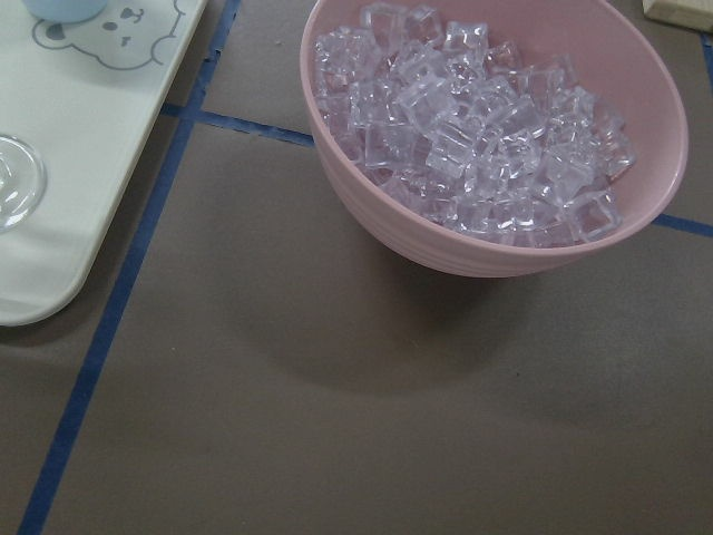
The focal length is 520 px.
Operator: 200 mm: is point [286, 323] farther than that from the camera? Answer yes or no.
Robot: Yes
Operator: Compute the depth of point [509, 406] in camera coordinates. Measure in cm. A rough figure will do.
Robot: 29 cm
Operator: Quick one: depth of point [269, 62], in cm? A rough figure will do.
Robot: 37 cm
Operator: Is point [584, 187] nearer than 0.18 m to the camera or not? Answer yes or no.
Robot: No
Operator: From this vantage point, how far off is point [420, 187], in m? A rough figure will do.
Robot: 0.28 m
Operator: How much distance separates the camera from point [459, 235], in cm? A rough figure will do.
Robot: 22 cm
